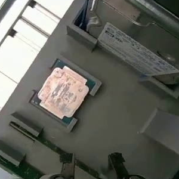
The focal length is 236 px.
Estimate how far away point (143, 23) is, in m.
0.129
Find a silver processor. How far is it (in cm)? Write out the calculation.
Pixel: (62, 92)
Edges: (50, 112), (76, 72)
Span in the image = √((76 − 50)² + (112 − 72)²) = 48 px
Real span ≈ 4.9 cm
Distance = focal length × real span / span in the image = 236 × 4.9 / 48 = 24.1 cm
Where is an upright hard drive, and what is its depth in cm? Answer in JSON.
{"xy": [151, 47], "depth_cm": 15.3}
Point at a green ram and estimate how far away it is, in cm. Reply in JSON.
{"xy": [46, 145], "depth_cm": 23.6}
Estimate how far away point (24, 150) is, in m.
0.255
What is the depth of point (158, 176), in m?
0.257
